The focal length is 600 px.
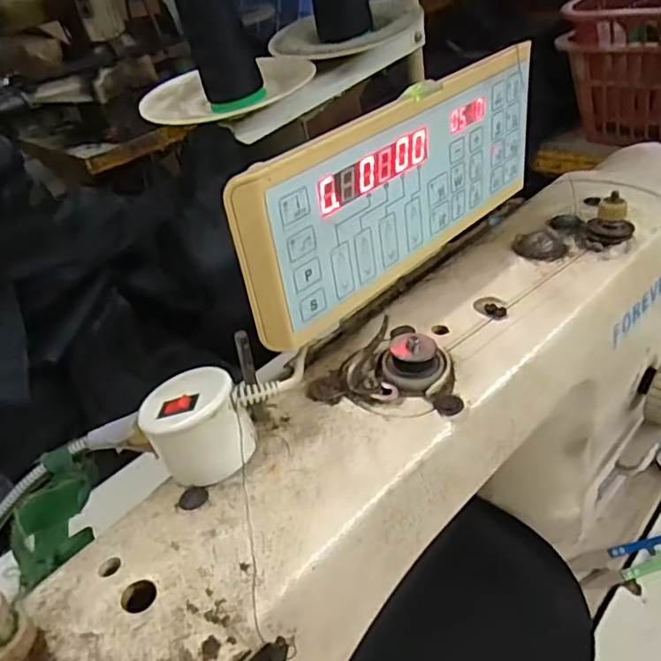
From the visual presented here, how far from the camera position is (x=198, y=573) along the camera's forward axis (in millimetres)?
200

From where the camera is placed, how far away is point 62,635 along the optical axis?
18.8cm

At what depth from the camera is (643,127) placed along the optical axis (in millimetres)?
915

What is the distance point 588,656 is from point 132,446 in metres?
0.313

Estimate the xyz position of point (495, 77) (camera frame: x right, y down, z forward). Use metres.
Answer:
(0.088, -0.135, 0.322)

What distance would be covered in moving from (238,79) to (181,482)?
0.294m

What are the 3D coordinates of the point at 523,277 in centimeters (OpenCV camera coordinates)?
(10.3, -2.8, 32.2)

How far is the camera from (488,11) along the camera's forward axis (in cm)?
226.0

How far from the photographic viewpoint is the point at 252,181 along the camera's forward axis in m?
0.231

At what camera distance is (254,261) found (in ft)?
0.825

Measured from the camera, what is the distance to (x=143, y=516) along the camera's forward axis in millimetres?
225

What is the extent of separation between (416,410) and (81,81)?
4.867 feet

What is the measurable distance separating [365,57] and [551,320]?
0.309 metres

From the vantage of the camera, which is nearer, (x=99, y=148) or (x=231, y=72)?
(x=231, y=72)

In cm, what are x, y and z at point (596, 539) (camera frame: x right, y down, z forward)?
(19.4, 15.2, 44.0)

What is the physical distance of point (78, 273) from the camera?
2.606 ft

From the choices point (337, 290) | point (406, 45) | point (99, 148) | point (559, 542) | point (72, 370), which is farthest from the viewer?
point (99, 148)

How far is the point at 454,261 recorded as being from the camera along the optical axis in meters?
0.356

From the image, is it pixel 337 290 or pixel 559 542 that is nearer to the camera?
pixel 337 290

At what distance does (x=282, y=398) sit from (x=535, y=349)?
121 millimetres

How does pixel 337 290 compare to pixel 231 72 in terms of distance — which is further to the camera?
pixel 231 72

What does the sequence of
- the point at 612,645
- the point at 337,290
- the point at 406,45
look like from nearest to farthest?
the point at 337,290 < the point at 612,645 < the point at 406,45

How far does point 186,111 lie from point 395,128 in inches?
7.85
